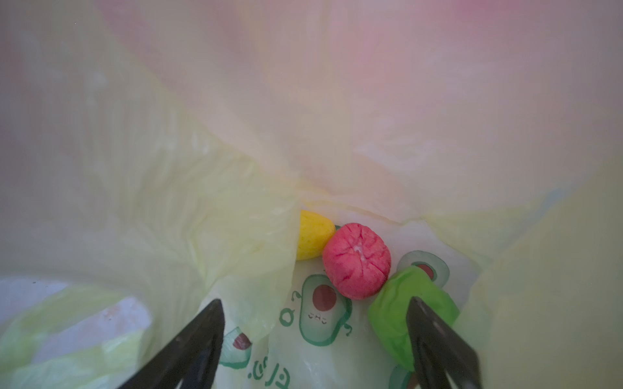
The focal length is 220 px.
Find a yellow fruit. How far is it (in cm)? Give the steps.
Position in the image: (313, 238)
Edges: (314, 257), (319, 214)
Span in the image = √((319 - 314)² + (257 - 214)²) = 43 px
Real span ≈ 4.9 cm
Distance = focal length · real span / span in the image = 220 · 4.9 / 43 = 25.1 cm
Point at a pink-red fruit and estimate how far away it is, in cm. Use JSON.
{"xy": [356, 261], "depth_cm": 21.7}
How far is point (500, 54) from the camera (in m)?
0.28
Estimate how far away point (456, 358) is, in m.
0.06
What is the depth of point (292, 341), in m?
0.22
